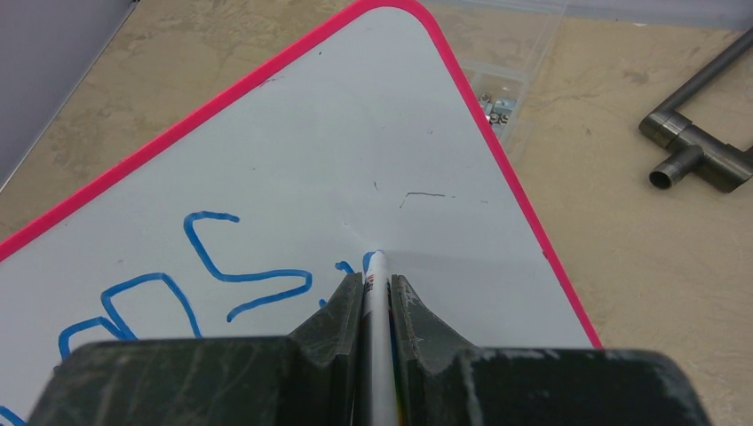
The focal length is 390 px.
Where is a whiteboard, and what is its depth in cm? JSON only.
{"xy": [192, 248], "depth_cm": 16.0}
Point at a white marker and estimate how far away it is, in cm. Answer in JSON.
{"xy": [377, 395], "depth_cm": 8.1}
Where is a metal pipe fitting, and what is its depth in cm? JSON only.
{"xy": [704, 155], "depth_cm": 30.8}
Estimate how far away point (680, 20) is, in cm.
38.4
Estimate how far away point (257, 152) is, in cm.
15.6
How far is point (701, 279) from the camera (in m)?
0.295
